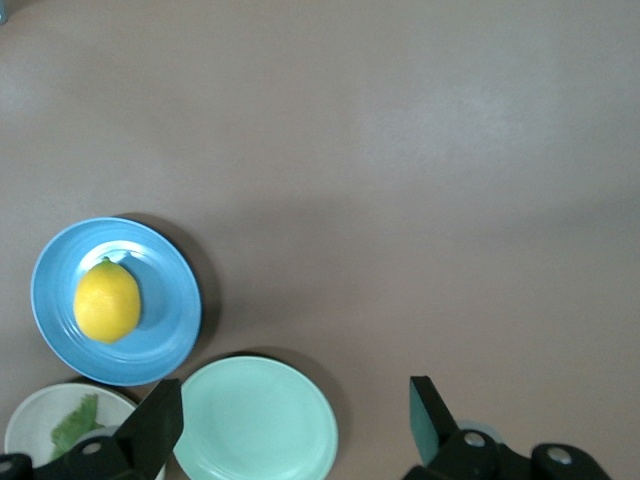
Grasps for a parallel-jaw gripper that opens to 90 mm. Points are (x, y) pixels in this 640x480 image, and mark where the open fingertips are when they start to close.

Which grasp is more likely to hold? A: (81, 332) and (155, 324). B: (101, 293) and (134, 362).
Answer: A

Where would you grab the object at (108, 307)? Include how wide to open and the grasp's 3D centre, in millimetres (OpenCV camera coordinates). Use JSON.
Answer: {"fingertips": [[73, 293], [146, 284]], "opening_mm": 83, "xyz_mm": [-231, 51, 418]}

